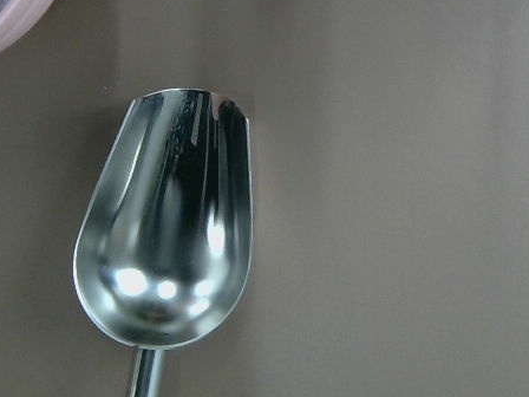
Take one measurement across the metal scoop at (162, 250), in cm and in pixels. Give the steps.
Real span: about 15.7 cm
Opposite edges: (162, 91), (162, 364)
Span in pixels = 364 - 91 = 273 px
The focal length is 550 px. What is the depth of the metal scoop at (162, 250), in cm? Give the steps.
Depth = focal length * real span / span in pixels = 550 * 15.7 / 273 = 31.6 cm
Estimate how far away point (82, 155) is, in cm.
34.4
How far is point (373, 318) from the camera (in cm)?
35.3
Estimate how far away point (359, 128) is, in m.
0.350
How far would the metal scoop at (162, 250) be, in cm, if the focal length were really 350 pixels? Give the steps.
Depth = focal length * real span / span in pixels = 350 * 15.7 / 273 = 20.1 cm
